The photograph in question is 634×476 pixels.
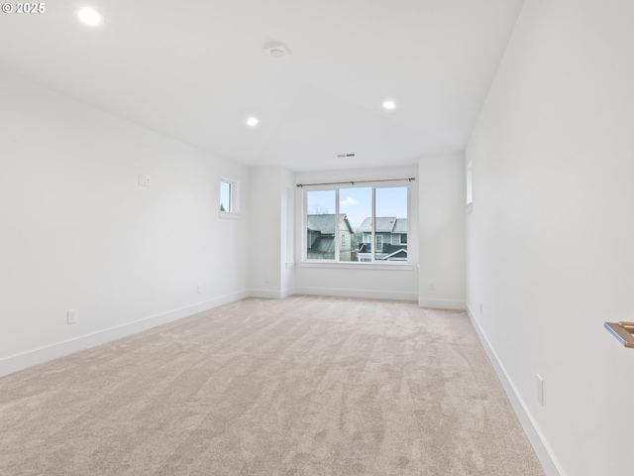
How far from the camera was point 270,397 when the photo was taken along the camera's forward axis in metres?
2.22

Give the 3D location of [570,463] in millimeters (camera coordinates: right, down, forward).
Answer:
(968, 862, 1274)

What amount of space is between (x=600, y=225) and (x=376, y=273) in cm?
493

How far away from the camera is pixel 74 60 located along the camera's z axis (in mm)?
2533

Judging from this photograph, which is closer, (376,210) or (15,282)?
(15,282)

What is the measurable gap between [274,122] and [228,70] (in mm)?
1234

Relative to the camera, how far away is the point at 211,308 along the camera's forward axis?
4977mm

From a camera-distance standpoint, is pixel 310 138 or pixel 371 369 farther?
pixel 310 138

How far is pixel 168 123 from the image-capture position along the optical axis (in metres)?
3.83

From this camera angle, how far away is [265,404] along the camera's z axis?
2121 millimetres

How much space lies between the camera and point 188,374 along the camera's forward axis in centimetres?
258

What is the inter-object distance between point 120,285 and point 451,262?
4.43 meters

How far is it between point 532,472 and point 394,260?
458 centimetres

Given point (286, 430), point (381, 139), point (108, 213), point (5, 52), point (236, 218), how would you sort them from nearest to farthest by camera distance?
point (286, 430), point (5, 52), point (108, 213), point (381, 139), point (236, 218)

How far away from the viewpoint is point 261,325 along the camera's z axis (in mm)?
4027

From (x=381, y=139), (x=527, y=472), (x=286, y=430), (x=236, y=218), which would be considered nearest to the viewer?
(x=527, y=472)

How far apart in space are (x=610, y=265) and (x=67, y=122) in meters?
3.98

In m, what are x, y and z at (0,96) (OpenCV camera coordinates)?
(-2.46, -1.10, 2.59)

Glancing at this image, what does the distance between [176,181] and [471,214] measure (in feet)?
12.5

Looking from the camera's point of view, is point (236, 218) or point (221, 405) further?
point (236, 218)

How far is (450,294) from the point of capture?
509cm

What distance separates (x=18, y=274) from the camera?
8.84ft

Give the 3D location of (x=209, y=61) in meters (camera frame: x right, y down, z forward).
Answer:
(-0.87, -1.42, 2.70)
